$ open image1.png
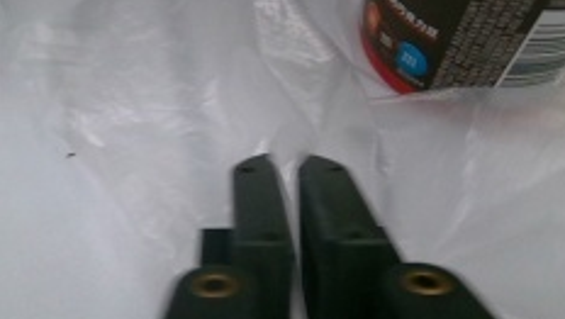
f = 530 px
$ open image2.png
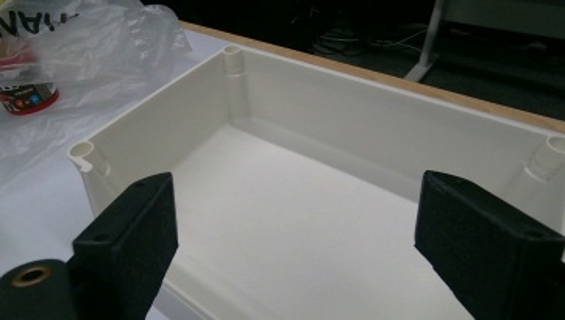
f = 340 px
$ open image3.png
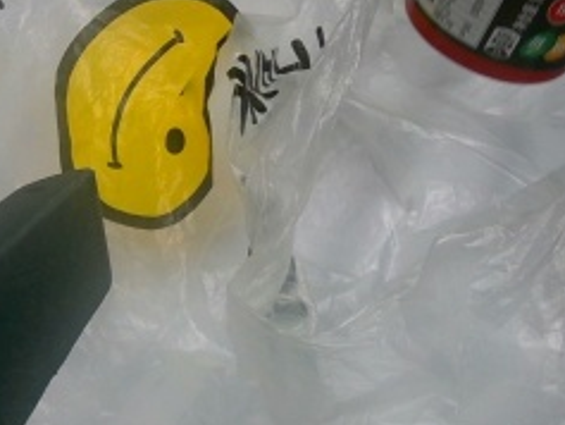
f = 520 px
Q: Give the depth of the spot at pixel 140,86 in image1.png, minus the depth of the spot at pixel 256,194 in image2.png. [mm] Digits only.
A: -139
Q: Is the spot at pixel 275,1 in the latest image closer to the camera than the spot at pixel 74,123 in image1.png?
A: no
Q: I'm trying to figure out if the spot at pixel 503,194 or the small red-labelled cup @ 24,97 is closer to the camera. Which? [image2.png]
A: spot at pixel 503,194
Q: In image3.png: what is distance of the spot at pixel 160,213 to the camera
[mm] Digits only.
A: 218
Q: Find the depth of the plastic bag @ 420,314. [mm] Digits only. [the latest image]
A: 149
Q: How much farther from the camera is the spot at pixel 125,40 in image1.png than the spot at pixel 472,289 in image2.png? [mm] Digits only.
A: 93
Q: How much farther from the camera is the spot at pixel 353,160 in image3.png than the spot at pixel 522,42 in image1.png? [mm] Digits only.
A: 143
